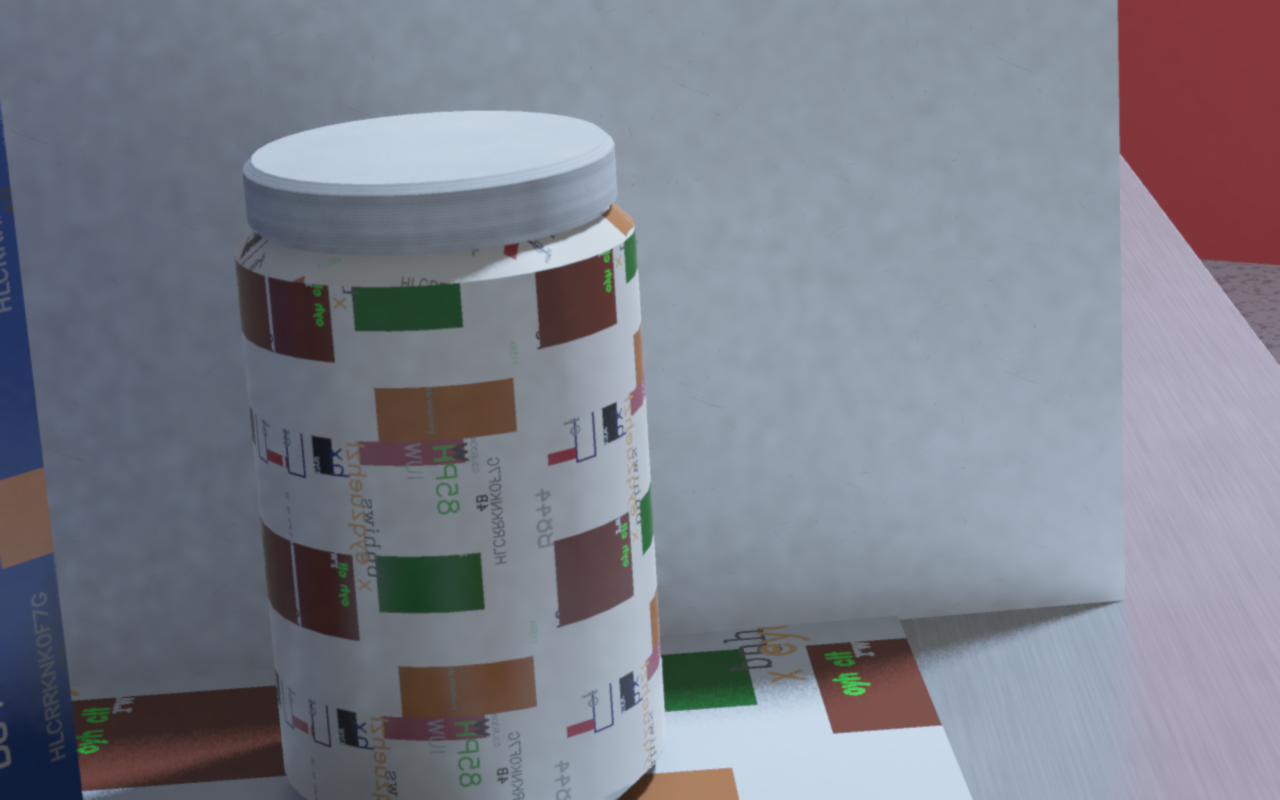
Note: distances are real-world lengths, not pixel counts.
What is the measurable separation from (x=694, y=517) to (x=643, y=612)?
0.098 meters

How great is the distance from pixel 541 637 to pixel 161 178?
0.161 metres

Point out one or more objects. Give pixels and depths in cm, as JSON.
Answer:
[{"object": "jar", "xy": [452, 459], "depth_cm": 61.2}]

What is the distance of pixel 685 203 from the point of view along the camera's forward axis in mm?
724

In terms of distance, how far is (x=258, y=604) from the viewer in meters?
0.742

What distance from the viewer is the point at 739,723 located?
69.6cm

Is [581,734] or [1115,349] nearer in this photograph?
[581,734]

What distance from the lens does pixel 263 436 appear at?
63.5 centimetres

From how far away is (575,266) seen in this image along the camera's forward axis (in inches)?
24.18

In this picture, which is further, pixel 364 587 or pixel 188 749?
pixel 188 749

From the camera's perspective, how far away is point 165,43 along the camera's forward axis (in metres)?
0.702

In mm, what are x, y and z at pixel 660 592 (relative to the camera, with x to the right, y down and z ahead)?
(5, 48, 751)

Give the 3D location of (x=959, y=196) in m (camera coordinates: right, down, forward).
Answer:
(0.078, -0.050, 0.730)

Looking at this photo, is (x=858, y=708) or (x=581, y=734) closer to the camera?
(x=581, y=734)

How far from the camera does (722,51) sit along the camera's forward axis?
0.715 meters

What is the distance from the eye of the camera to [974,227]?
0.732 meters

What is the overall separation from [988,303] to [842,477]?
56 mm

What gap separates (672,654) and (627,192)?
0.115m
